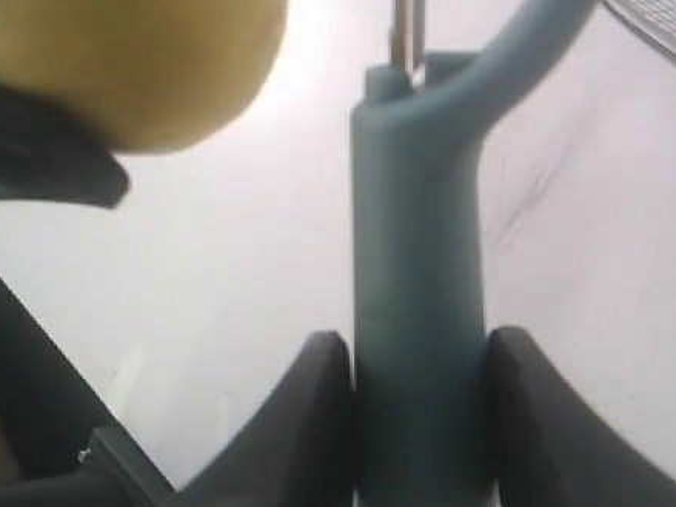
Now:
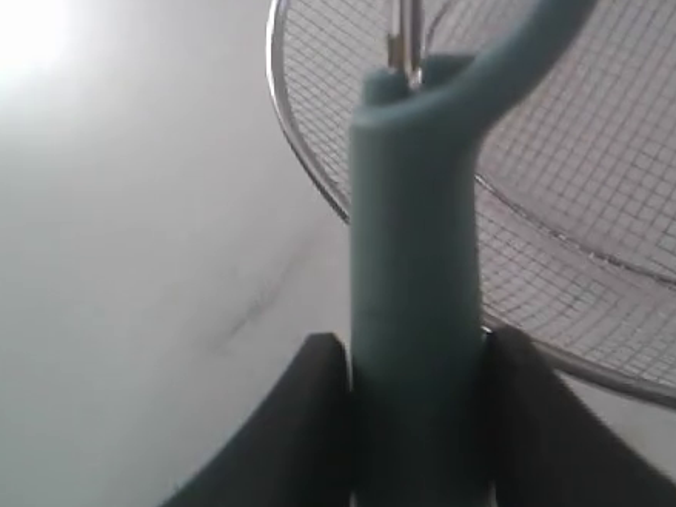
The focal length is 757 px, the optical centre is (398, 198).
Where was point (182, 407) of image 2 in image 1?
hidden
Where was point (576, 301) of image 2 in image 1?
out of view
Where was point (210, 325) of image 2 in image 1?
[480, 220]
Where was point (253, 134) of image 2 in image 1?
[506, 13]
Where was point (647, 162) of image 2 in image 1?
out of view
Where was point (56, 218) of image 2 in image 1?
[300, 129]
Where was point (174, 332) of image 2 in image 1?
hidden
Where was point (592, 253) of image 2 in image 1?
out of view
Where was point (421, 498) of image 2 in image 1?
moved
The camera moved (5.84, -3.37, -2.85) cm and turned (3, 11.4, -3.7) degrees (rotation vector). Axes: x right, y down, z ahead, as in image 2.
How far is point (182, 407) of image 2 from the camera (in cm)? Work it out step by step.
In image 1: hidden, so can't triangulate
Depth ≈ 35.9 cm
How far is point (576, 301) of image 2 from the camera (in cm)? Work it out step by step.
In image 1: out of view, so can't triangulate
Depth ≈ 32.2 cm
